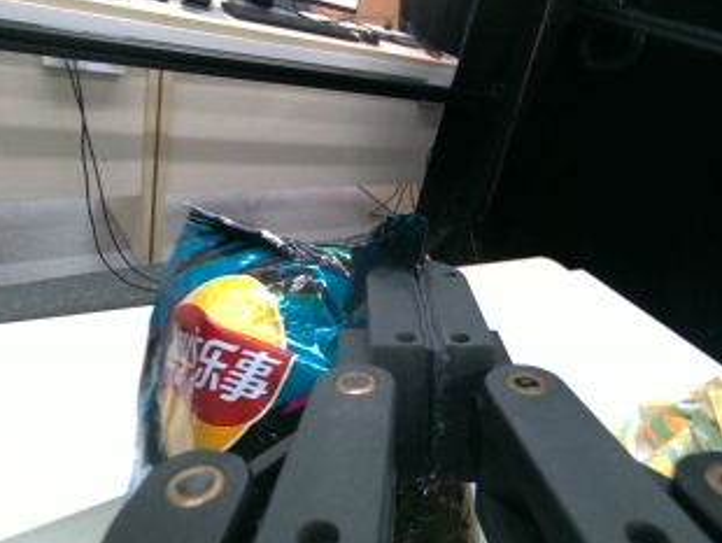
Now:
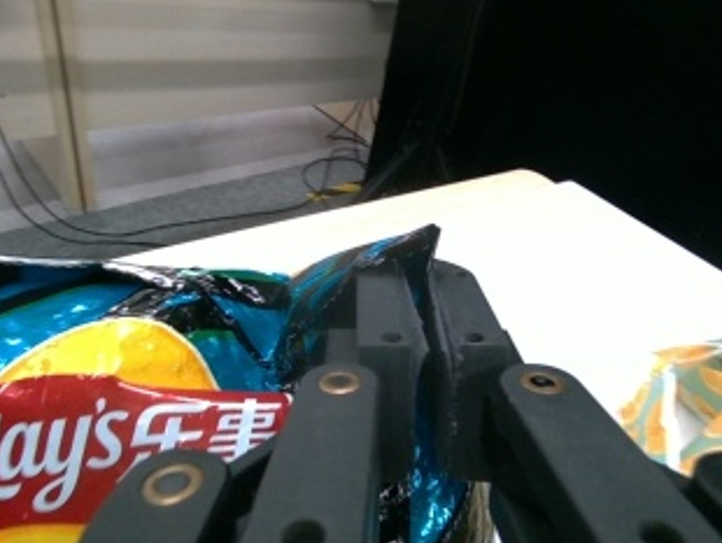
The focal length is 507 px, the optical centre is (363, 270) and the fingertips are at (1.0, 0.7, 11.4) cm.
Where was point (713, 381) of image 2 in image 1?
[671, 422]
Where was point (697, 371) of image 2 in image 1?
[661, 417]
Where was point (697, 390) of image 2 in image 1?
[655, 426]
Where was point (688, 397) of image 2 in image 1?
[650, 432]
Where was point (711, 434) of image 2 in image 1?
[659, 453]
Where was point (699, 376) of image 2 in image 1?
[662, 419]
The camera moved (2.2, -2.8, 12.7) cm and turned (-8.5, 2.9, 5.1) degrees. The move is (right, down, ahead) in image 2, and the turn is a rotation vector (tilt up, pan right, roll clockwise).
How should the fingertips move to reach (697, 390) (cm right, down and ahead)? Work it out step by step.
Same point in image 1: (655, 426)
Lens distortion: small
With the camera's turn undone = (655, 426) rotated by (8.5, -2.9, -5.1) degrees = (623, 320)
Disparity in x = 623 − 697 = -74 px
Pixels from centre = 623 − 363 = 260 px
Depth = (focal length × move right − pixels from centre × move ahead) / disparity = (507 × 2.2 − 260 × 12.7) / (-74) = (1115.4 − 3302) / (-74) = -2186.6 / (-74) = 29.5 cm
Right of the camera ≈ 19.6 cm
Down from the camera ≈ 7.0 cm
From the fingertips = (right, down, depth) − fingertips = (19.6, 7.0, 29.5) − (1.0, 0.7, 11.4) = (18.6, 6.3, 18.1) cm
If I closed now, would that point be between the fingertips? no
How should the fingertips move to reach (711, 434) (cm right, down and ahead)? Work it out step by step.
Same point in image 1: (659, 453)
Lens distortion: small
With the camera's turn undone = (659, 453) rotated by (8.5, -2.9, -5.1) degrees = (626, 344)
Disparity in y = 344 − 434 = -90 px
Pixels from centre = 344 − 270 = 74 px
Depth = (focal length × move down − pixels from centre × move ahead) / disparity = (507 × (-2.8) − 74 × 12.7) / (-90) = (-1419.6 − 939.8) / (-90) = -2359.4 / (-90) = 26.2 cm
Right of the camera ≈ 18.2 cm
Down from the camera ≈ 8.6 cm
From the fingertips = (right, down, depth) − fingertips = (18.2, 8.6, 26.2) − (1.0, 0.7, 11.4) = (17.2, 7.9, 14.8) cm
If I closed now, would that point be between the fingertips? no
